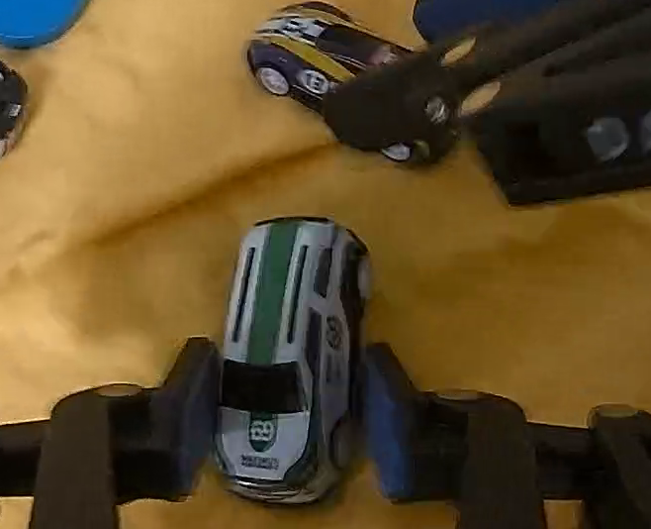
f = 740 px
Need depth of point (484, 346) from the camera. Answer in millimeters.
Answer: 178
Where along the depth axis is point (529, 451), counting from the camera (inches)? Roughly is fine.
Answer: 3
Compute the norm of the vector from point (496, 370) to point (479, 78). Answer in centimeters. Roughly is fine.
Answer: 7
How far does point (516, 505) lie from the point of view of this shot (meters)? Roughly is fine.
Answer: 0.08
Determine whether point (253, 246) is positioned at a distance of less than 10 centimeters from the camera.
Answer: Nope
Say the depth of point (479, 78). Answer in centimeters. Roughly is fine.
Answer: 13
